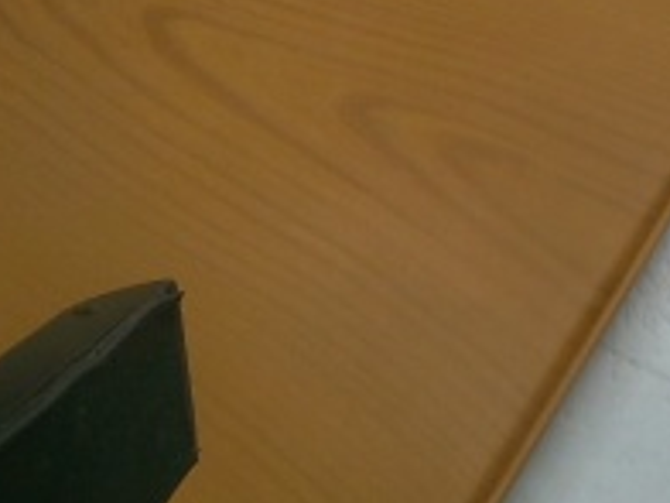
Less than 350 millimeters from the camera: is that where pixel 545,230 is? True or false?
True

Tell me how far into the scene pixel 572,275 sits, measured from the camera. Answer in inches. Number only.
7.6

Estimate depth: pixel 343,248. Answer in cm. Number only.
22.1

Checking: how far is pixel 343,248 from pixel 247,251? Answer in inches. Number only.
1.2

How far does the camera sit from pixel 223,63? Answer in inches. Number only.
10.8

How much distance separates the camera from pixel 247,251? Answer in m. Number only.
0.230

